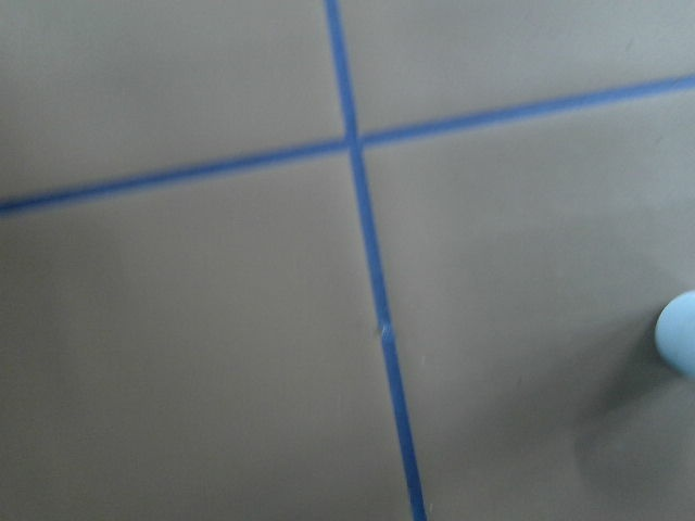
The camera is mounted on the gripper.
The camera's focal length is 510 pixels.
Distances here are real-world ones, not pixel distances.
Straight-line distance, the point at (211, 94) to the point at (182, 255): 11.4 centimeters.
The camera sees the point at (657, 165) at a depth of 35.6 centimeters.
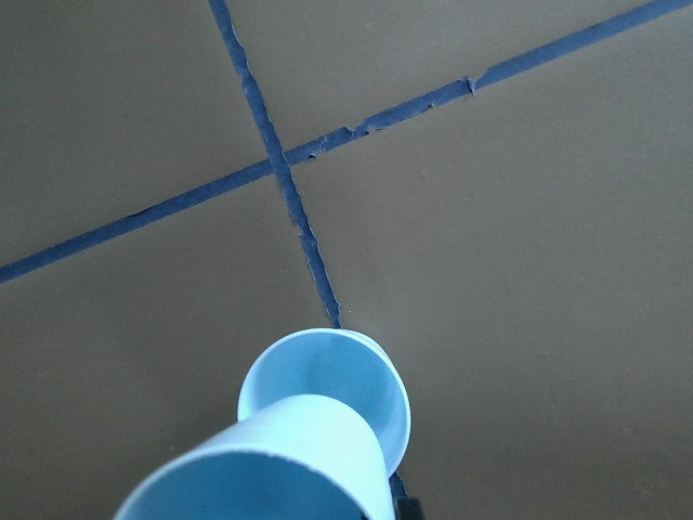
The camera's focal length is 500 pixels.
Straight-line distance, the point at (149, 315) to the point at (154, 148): 10.7 centimeters.
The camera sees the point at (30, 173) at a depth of 33.1 centimeters.
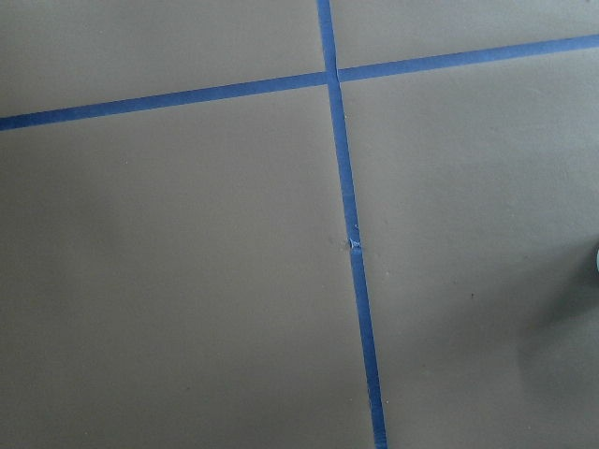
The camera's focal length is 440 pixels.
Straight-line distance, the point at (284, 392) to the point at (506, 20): 34.5 centimeters.
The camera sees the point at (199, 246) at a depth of 34.9 centimeters.
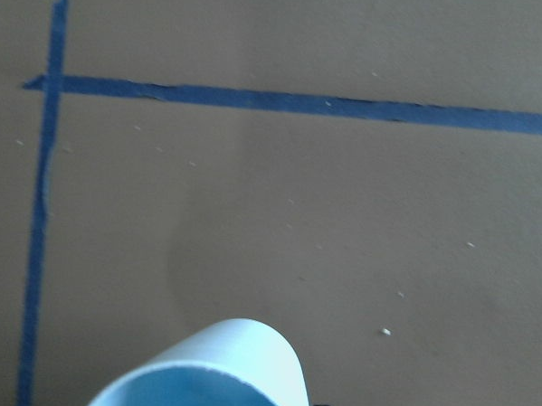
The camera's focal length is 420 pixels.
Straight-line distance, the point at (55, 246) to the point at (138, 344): 7.3 centimeters.
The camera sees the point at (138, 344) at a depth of 23.1 centimeters.
